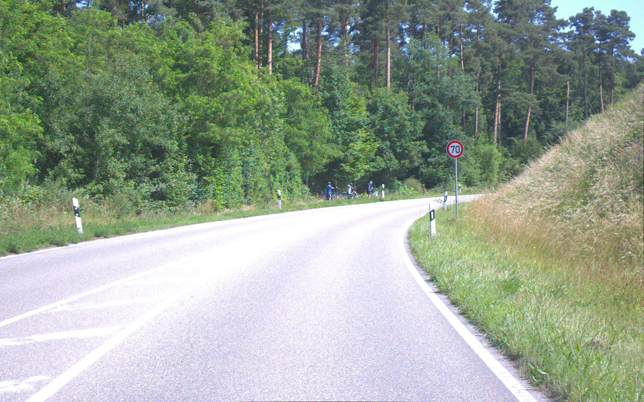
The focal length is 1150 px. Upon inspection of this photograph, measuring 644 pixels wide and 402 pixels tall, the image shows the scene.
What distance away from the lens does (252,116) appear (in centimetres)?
5811

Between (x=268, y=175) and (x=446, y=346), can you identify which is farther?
(x=268, y=175)

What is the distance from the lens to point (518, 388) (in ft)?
28.4

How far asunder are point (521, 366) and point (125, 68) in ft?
133

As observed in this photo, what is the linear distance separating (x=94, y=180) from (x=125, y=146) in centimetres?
300

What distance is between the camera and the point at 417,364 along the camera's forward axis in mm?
9746

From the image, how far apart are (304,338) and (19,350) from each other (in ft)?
8.90

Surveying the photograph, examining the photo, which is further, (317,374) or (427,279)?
(427,279)

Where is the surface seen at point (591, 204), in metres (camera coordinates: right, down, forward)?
(7.13, 0.21, 30.19)

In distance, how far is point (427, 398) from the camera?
27.0ft

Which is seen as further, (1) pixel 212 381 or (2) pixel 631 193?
(2) pixel 631 193

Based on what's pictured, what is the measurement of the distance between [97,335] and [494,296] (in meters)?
5.05

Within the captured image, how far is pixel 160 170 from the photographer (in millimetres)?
49149

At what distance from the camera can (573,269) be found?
61.6 ft

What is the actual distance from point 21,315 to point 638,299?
725 centimetres

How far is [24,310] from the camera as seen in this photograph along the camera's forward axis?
1327cm

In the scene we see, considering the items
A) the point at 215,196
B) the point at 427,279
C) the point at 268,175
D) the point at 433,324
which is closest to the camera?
the point at 433,324

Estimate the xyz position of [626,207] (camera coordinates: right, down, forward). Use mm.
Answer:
(6742, 238, 25307)

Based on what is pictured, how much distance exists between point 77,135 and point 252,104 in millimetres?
10927

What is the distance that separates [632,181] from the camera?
27.8 metres

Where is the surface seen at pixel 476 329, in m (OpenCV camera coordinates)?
(1.65, 1.39, 12.09)

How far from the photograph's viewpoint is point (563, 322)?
11.4 m

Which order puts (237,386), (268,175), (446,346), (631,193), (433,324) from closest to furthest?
(237,386) → (446,346) → (433,324) → (631,193) → (268,175)
